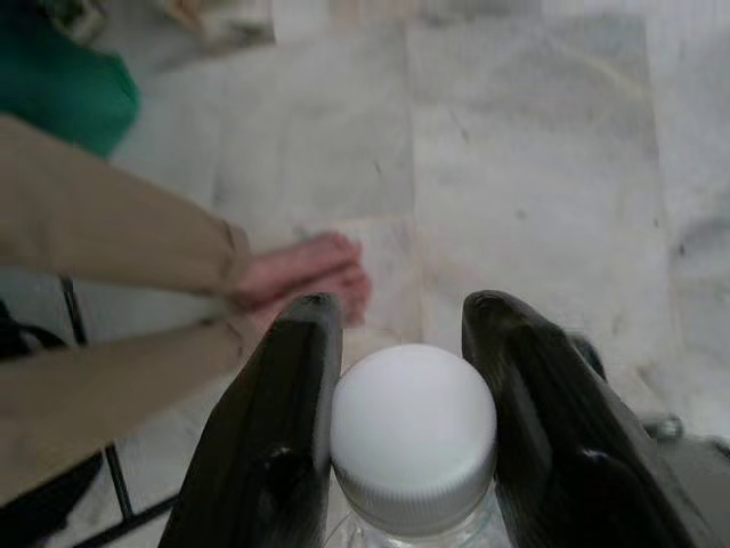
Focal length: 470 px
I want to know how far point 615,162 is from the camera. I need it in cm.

62.2 centimeters.

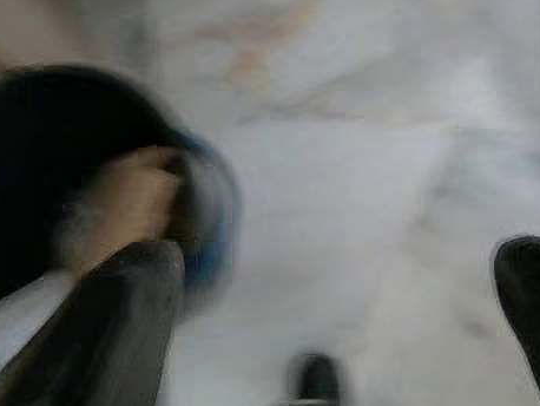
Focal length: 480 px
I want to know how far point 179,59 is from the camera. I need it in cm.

81.8 centimeters.

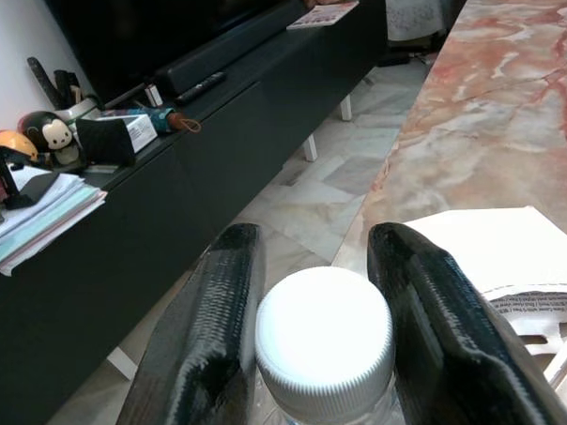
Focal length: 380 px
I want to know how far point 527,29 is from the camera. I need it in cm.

49.7 centimeters.

